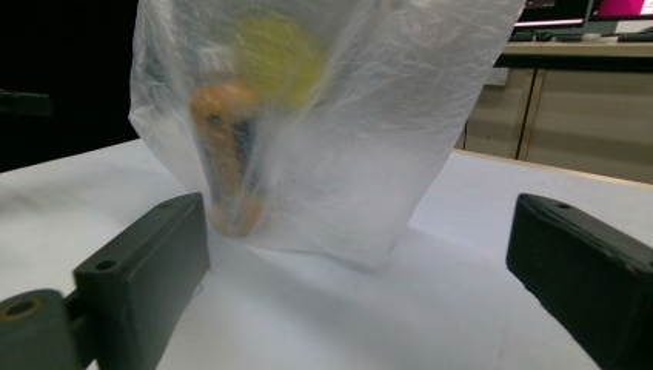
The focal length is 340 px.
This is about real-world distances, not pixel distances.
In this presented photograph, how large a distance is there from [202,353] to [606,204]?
41.0cm

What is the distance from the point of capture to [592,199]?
0.360 meters

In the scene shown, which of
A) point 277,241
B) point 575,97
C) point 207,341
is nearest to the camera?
point 207,341

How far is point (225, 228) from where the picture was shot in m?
0.319

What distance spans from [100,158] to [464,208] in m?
0.548

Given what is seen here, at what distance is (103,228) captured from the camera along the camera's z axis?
0.352m

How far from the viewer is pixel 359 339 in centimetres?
21.6

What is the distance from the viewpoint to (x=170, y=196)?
0.408m

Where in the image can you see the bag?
(347, 139)

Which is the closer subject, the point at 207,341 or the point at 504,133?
the point at 207,341

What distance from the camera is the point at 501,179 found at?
16.15 inches

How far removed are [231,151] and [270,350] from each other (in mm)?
153

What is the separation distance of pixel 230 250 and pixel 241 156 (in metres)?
0.091

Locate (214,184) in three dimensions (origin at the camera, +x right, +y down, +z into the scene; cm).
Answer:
(-9.8, -0.1, 29.7)

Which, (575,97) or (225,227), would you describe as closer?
(225,227)

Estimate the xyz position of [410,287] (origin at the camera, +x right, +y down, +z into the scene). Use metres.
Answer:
(0.066, 0.078, 0.256)

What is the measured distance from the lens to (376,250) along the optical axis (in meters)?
0.267

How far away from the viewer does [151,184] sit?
1.458 feet
